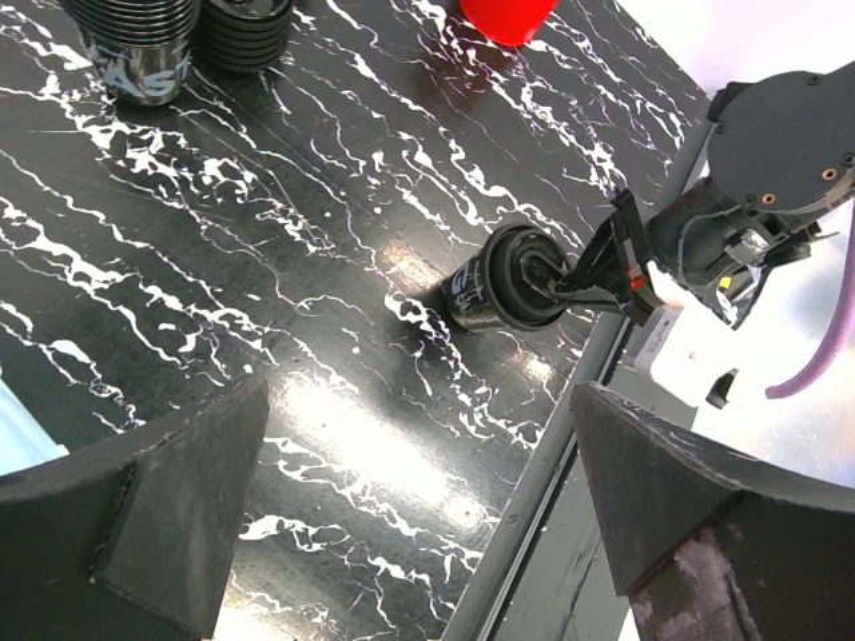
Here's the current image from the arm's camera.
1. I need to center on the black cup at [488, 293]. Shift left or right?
right
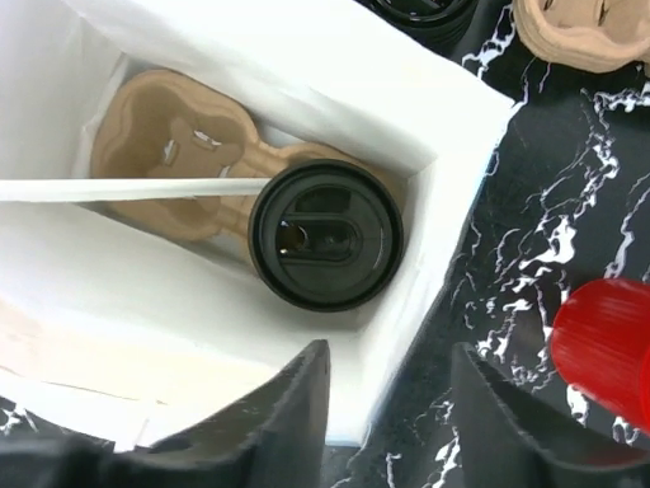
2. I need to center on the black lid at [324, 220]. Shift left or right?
left
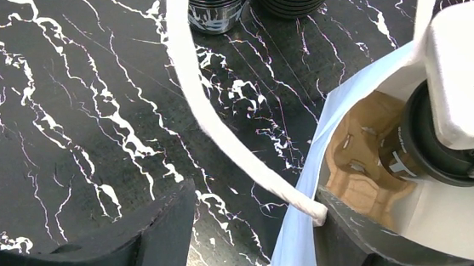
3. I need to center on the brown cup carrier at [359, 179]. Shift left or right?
right
